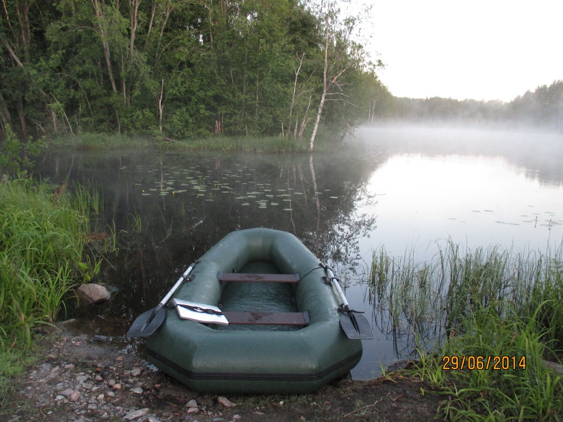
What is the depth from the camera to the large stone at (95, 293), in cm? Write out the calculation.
Edges: (77, 293), (110, 293)
Physical span across the line of sight ≈ 28.4 cm
Apparent span = 110 − 77 = 33 px
Focal length ≈ 390 px
Depth = focal length × physical span / apparent span = 390 × 28.4 / 33 = 335.6 cm
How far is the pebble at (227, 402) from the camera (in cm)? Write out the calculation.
Edges: (218, 396), (234, 407)
Physical span across the line of sight ≈ 10.5 cm
Apparent span = √((234 − 218)² + (407 − 396)²) = 19 px
Depth = focal length × physical span / apparent span = 390 × 10.5 / 19 = 215.5 cm
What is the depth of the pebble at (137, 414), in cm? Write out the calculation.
Edges: (123, 418), (149, 410)
Physical span across the line of sight ≈ 13.8 cm
Apparent span = √((149 − 123)² + (418 − 410)²) = 27 px
Depth = focal length × physical span / apparent span = 390 × 13.8 / 27 = 199.3 cm
